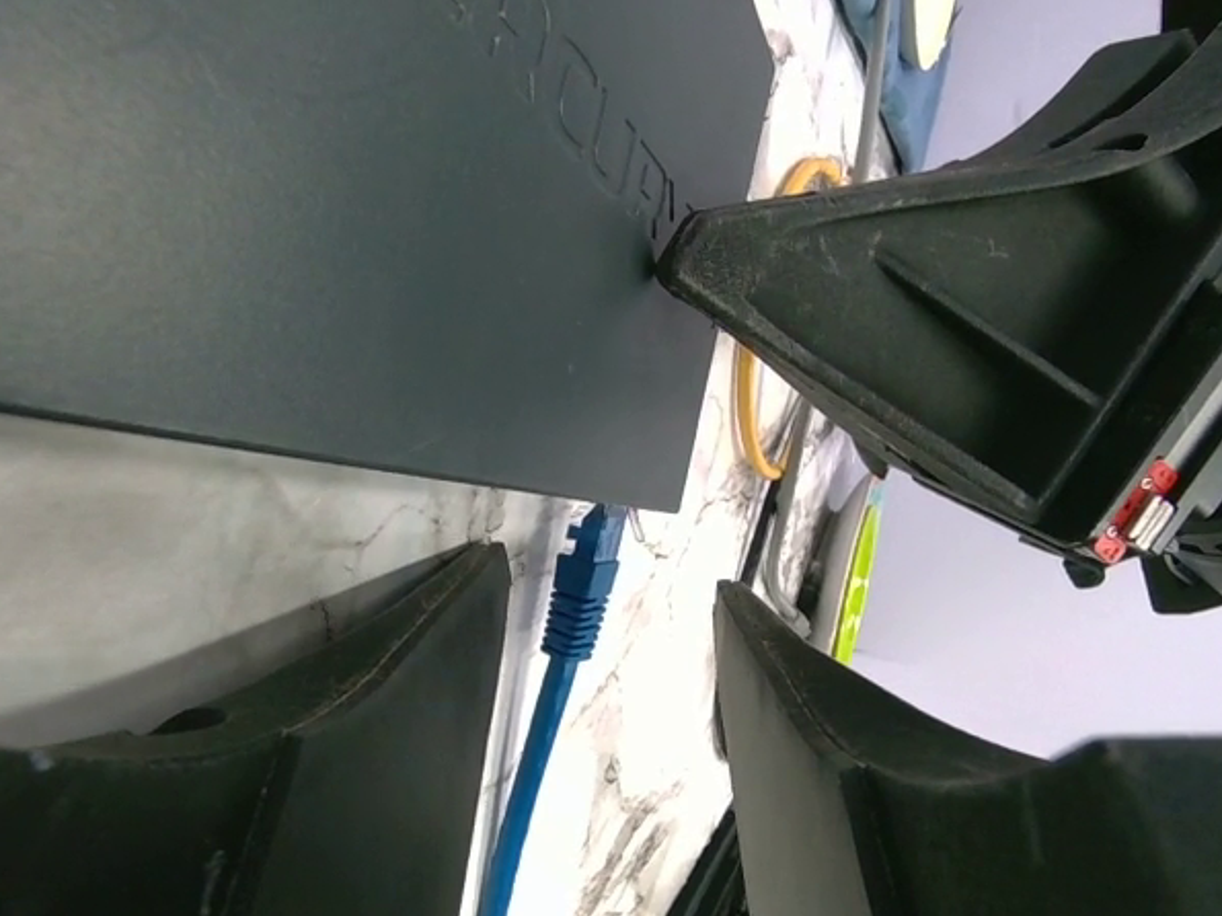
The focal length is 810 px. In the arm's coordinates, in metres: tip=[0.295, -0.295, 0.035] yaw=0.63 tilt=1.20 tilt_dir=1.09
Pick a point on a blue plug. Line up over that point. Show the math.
Blue plug: at (582, 582)
Spot straight below the gripper: (503, 578)
Error right in the picture ≈ 0.012 m
Error up in the picture ≈ -0.004 m
Picture right, in the arm's axes = (cos(yaw), sin(yaw)) = (cos(0.63), sin(0.63)) = (0.808, 0.589)
Picture up, in the arm's axes = (-sin(yaw), cos(yaw)) = (-0.589, 0.808)
Move = error right · picture right + error up · picture up = 0.012 · (0.808, 0.589) + (-0.004) · (-0.589, 0.808) = (0.012, 0.004) m
New position = tip + move = (0.295, -0.295) + (0.012, 0.004) = (0.307, -0.291) m
Distance to move = √(0.012² + 0.004²) = 0.013 m
Lined up already (within 0.02 m)? 0.013 < 0.02, so yes
